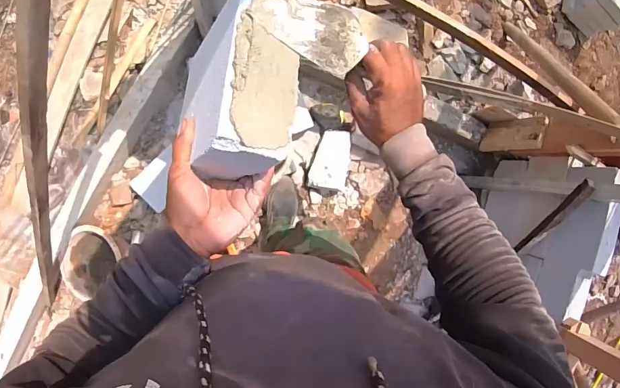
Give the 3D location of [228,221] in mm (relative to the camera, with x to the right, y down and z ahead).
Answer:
(-89, 30, 451)

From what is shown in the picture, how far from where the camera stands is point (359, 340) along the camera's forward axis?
284 mm

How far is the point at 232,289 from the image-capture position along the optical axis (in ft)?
1.202

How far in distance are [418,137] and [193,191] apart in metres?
0.277

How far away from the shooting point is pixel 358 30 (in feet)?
1.472

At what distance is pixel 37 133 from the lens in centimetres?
55.5

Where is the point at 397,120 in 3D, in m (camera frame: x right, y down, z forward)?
(0.106, -0.085, 0.486)

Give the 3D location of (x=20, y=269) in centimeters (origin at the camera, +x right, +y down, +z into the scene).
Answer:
(-107.4, 30.9, 128.9)

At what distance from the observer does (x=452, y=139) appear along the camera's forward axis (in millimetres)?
1468

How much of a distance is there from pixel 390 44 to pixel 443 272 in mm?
277

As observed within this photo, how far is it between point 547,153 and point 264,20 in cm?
101.0

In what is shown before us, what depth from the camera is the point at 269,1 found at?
40.4 centimetres

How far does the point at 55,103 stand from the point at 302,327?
1.519 m

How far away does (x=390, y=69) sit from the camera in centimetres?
47.4

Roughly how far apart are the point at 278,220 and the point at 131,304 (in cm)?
96.0

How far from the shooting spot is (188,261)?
0.426 meters

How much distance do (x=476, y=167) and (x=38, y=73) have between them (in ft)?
4.739

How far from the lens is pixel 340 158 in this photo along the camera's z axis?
1.466 meters
